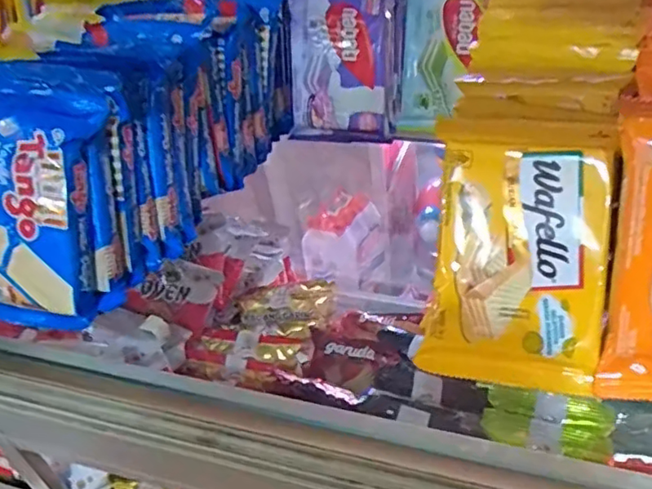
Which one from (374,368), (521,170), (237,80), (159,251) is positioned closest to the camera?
(521,170)

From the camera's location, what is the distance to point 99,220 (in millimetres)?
392

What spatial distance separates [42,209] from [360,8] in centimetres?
30.3

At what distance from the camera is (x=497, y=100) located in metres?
0.330

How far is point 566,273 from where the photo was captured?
0.289 metres

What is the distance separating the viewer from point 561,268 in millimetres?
291

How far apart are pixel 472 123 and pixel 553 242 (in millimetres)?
81

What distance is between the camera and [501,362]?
29.9 centimetres

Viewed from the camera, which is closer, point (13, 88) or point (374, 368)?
point (13, 88)

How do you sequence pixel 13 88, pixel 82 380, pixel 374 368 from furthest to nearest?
pixel 374 368 > pixel 13 88 > pixel 82 380

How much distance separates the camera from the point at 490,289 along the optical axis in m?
0.303

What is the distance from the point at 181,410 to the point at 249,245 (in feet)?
1.188

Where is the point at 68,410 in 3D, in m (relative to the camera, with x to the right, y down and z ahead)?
(-0.137, 0.090, 0.336)

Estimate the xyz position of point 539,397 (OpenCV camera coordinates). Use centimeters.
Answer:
(18.4, 13.1, 48.0)

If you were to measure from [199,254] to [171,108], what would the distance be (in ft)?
0.768

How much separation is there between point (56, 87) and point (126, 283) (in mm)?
128

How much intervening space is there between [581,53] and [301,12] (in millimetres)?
272

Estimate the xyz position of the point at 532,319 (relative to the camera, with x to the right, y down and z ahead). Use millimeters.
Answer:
(108, 39, 294)

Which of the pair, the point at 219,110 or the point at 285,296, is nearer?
the point at 219,110

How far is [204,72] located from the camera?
45.1cm

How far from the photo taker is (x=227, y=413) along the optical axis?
32.1cm

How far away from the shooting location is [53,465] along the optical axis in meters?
0.512
